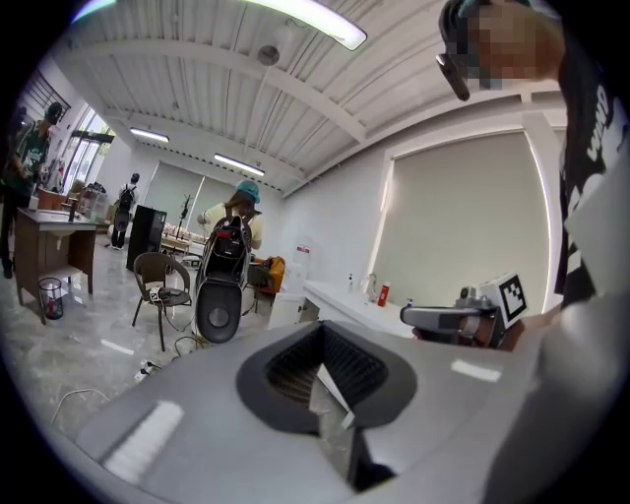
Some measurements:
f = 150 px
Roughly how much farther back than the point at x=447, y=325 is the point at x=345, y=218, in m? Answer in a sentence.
Measured from the camera, the point at x=345, y=218 sits behind the point at x=447, y=325 by 1.87 meters.
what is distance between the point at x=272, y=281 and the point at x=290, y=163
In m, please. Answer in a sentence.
The distance separating the point at x=272, y=281 and the point at x=290, y=163 is roughly 2.59 meters.
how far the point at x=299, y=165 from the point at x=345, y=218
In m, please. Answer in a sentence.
Measured in 3D, the distance from the point at x=299, y=165 to the point at x=345, y=218 is 1.98 meters.
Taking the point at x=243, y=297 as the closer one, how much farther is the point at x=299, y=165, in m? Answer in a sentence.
From the viewpoint, the point at x=299, y=165 is farther than the point at x=243, y=297 by approximately 0.72 meters.
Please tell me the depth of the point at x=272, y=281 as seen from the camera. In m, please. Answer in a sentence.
The point at x=272, y=281 sits 2.23 meters from the camera.
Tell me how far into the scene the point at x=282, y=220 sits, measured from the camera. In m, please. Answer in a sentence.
Looking through the camera, the point at x=282, y=220 is about 4.67 meters away.
